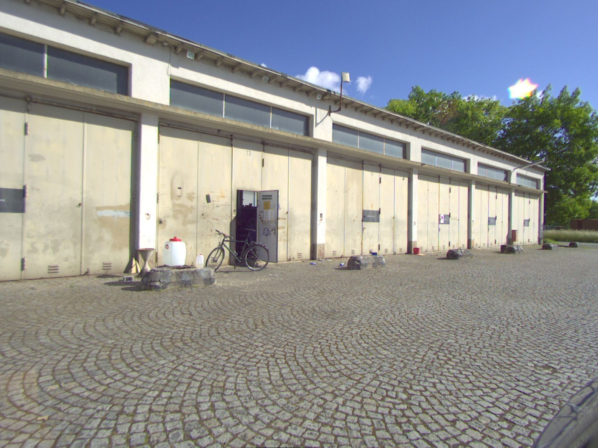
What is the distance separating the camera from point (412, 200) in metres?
16.8

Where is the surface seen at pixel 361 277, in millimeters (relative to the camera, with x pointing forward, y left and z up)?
(9258, -1535, -1261)

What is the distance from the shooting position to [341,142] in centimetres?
1300

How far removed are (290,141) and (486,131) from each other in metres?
26.0

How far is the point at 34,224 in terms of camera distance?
736 cm

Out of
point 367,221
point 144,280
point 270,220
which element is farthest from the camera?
point 367,221

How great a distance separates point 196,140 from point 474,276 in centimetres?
813

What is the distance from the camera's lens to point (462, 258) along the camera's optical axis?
14.6 meters

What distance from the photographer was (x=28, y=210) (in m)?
7.26

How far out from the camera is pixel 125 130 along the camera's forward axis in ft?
28.0

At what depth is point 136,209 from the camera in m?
8.77

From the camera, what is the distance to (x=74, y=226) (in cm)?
785

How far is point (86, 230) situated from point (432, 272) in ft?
29.0

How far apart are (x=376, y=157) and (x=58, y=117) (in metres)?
11.0

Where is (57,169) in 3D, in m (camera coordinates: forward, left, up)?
(7.61, 5.13, 1.11)

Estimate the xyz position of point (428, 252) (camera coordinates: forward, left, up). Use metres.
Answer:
(17.56, -5.98, -1.26)

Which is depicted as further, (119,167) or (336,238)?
(336,238)

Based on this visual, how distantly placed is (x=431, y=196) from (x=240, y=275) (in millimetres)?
12161

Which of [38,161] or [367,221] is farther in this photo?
[367,221]

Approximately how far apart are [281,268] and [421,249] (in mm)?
9326

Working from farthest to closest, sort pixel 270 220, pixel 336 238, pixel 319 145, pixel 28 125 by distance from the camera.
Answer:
1. pixel 336 238
2. pixel 319 145
3. pixel 270 220
4. pixel 28 125

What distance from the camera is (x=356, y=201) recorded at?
1429cm
